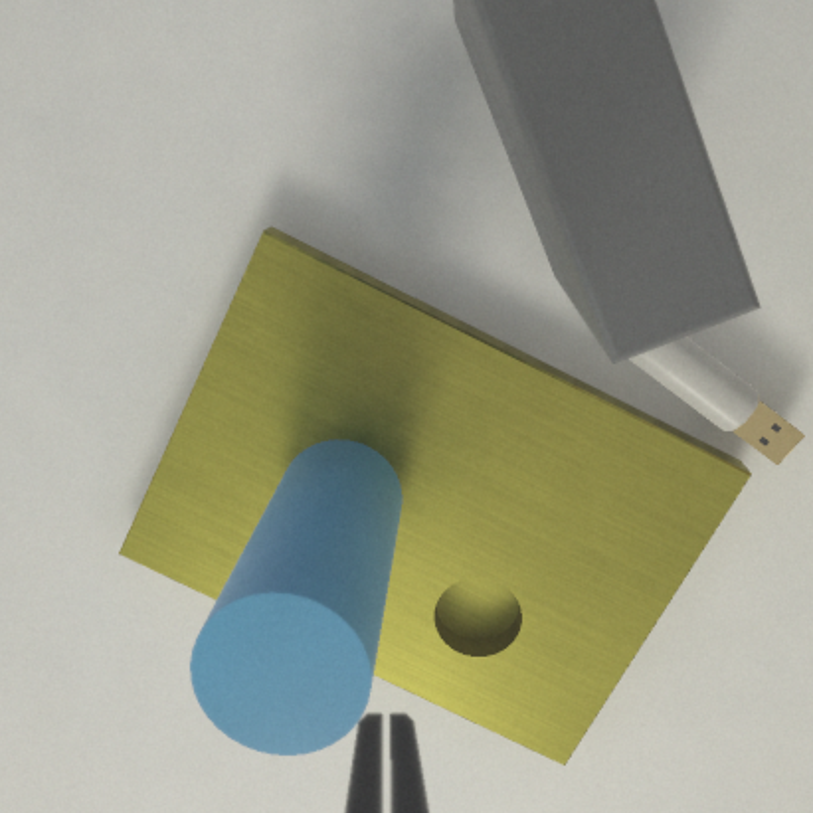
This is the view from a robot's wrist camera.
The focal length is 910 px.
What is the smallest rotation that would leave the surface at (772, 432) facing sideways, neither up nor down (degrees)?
Approximately 90°
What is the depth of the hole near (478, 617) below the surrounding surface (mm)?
Approximately 7mm
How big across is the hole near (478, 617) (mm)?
Approximately 19mm
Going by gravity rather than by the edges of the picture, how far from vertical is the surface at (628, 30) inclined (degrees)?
Approximately 90°
